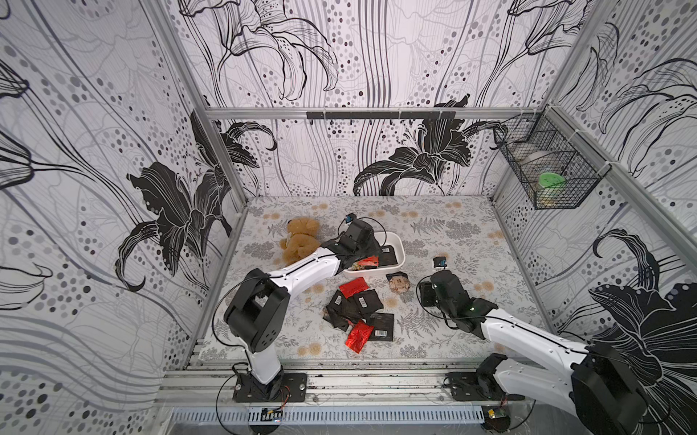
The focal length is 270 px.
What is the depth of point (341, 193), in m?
1.256
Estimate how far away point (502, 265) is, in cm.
101.2
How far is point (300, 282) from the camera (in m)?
0.527
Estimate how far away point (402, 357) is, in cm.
80.9
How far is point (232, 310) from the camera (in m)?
0.491
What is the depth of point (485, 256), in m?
1.036
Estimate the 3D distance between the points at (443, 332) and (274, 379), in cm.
52.2
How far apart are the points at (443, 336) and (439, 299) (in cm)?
23.5
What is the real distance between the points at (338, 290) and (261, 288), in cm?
44.1
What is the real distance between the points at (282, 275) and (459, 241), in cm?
80.3
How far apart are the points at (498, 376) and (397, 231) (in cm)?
61.5
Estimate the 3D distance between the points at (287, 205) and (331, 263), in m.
0.681
